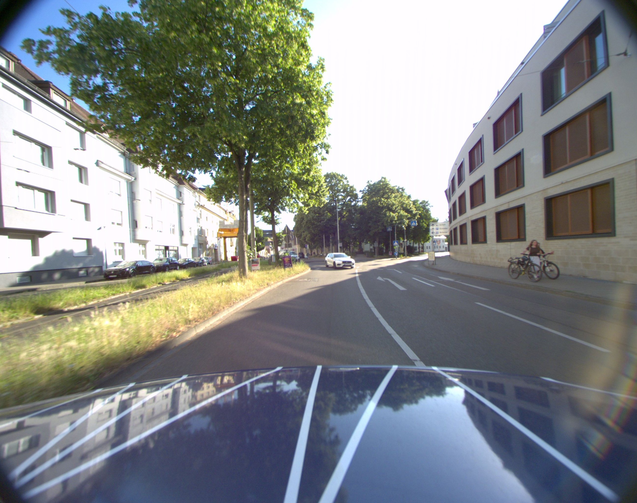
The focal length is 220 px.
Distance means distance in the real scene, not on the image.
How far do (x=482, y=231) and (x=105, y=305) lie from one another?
76.6 ft

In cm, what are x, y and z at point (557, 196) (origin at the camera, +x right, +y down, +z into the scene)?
(1075, -257, 1010)

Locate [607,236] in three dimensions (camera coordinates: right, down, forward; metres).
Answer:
(10.76, -0.64, 8.36)

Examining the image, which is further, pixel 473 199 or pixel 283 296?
pixel 473 199

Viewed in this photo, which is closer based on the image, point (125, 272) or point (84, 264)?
point (125, 272)

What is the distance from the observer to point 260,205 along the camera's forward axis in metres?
19.1

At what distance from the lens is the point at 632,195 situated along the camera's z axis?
7.32m

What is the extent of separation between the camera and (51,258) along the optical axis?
16.4 metres

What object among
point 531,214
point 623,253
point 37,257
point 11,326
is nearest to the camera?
point 11,326

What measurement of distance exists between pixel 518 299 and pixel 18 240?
27.2 meters

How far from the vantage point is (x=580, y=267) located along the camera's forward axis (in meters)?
9.21

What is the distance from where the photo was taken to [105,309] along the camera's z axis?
7733 mm

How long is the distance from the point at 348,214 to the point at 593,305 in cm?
3714

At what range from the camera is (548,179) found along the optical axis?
10.5 metres

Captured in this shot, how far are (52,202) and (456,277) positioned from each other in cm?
2759

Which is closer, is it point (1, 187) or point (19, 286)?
point (1, 187)

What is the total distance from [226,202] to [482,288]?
1852cm

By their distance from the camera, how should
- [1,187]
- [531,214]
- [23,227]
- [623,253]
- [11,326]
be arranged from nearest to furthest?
[11,326], [623,253], [531,214], [1,187], [23,227]

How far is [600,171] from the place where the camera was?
8.27 m

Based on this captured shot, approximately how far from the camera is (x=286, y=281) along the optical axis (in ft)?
41.2

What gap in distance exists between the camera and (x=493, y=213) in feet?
50.8

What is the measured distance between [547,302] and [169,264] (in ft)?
96.4

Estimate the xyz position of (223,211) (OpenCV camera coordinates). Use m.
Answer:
(-27.08, -11.87, 62.55)
